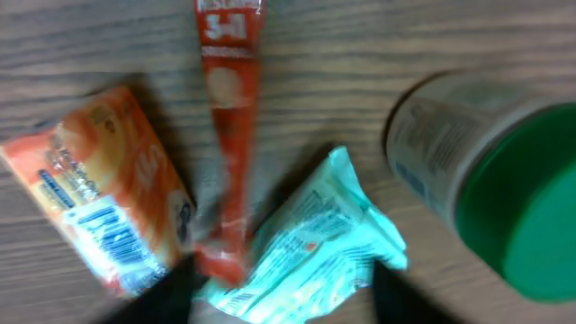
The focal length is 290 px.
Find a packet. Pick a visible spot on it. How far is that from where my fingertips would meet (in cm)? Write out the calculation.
Where the fingertips would meet: pixel (284, 268), depth ≈ 9.5 cm
Packet: pixel (91, 166), depth ≈ 9.0 cm
Forward = object depth - fingertip depth = 9.0 - 9.5 = -0.5 cm
Right of the fingertips ≈ -6.0 cm
Down from the fingertips ≈ -3.3 cm
Total distance = √(forward² + right² + down²) = √((-0.5)² + (-6.0)² + (-3.3)²) = 6.9 cm
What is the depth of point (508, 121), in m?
0.10
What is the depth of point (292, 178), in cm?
16.3
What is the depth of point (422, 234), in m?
0.20
